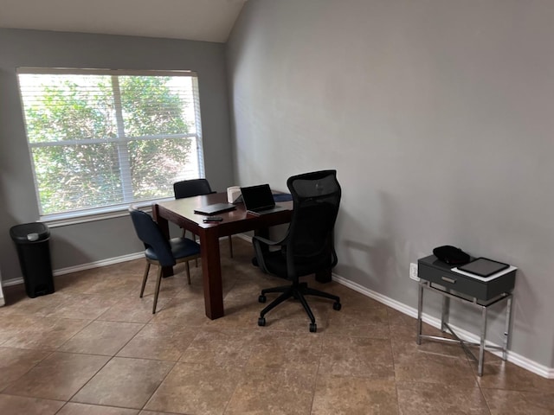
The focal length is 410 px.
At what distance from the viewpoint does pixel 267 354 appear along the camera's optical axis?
8.36 ft

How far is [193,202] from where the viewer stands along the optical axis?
3674 millimetres

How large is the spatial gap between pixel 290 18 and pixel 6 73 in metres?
2.52

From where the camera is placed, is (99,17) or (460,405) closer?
(460,405)

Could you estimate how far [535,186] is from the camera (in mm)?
2135

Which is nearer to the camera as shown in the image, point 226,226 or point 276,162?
point 226,226

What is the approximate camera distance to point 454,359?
96.0 inches

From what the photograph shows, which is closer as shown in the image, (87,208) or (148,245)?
(148,245)

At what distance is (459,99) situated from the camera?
240 centimetres

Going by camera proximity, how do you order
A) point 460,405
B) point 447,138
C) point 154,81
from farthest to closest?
point 154,81
point 447,138
point 460,405

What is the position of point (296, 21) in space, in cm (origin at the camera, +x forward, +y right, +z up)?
(352, 17, 162)

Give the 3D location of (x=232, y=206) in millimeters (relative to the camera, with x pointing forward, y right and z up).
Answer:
(3354, -369, 11)

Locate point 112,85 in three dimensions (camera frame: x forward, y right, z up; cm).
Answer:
(407, -166, 123)

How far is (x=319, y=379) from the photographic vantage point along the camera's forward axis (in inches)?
90.5

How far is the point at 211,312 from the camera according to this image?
2990 millimetres

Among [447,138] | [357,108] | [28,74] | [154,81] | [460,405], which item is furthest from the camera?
[154,81]

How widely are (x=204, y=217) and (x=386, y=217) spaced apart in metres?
1.37

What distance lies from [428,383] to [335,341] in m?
0.63

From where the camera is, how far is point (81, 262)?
412cm

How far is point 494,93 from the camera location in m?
2.23

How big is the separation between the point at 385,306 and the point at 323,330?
0.62m

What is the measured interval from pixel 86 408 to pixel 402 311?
7.08ft

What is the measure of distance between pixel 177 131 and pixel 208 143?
1.21 ft
